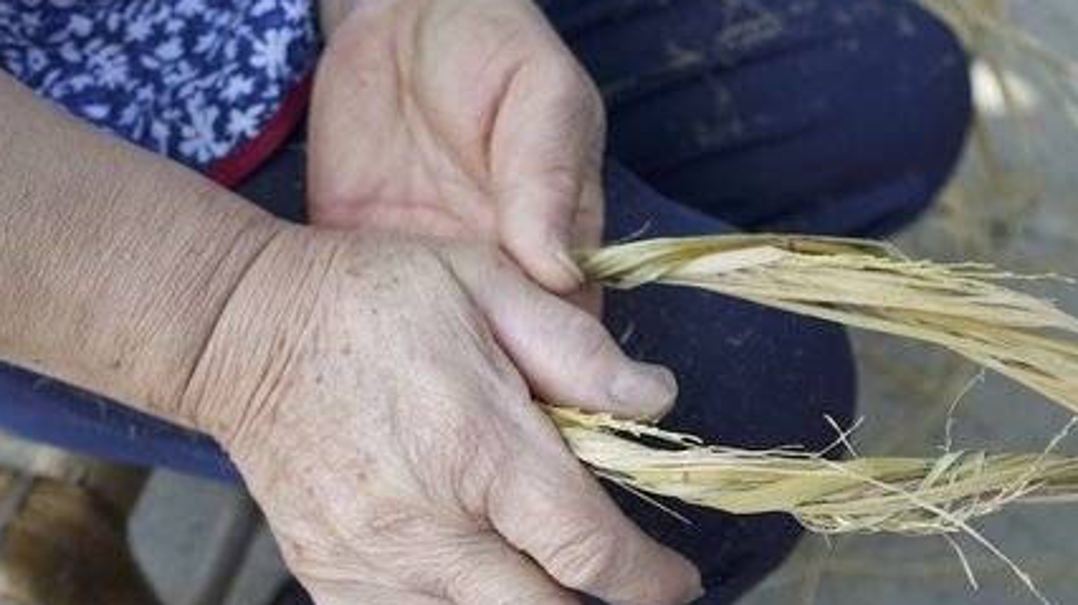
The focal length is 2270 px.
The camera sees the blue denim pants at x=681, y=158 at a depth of 0.89 meters.
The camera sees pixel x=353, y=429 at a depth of 0.67 meters.
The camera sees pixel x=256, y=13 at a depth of 0.79 meters.
